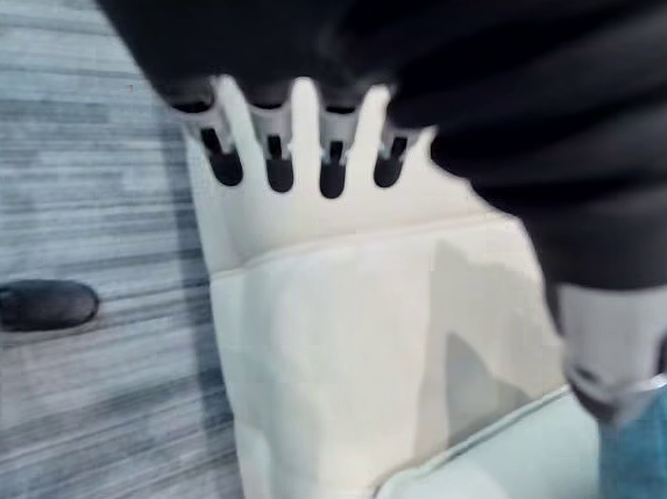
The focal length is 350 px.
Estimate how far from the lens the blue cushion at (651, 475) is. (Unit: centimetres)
15.5
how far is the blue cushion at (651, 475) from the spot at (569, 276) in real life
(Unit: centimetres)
13.5
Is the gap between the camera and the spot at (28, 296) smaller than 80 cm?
Yes
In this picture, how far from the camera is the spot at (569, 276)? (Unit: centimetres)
9.9
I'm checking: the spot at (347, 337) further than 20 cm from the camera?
Yes
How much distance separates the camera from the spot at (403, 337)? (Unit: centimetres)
27.6
